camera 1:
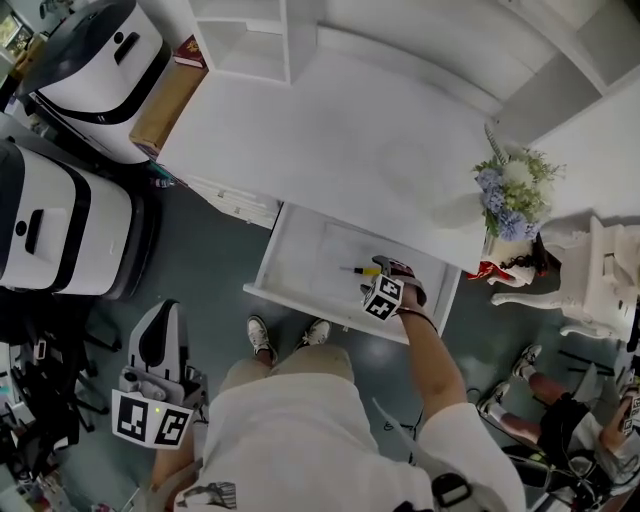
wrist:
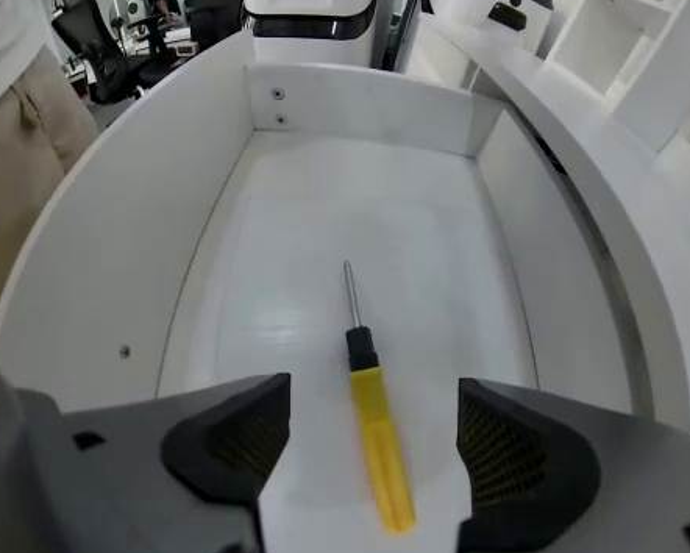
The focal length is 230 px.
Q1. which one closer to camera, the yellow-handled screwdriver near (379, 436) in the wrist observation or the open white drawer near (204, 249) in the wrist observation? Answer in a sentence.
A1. The closer one is the yellow-handled screwdriver.

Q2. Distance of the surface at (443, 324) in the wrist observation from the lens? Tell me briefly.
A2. About 157 mm from the camera.

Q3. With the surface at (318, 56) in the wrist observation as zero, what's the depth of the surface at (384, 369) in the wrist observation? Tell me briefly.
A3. -576 mm, approximately.

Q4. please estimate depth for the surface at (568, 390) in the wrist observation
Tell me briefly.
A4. 110 mm from the camera.

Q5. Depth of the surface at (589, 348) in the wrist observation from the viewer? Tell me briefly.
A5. 99 mm or so.

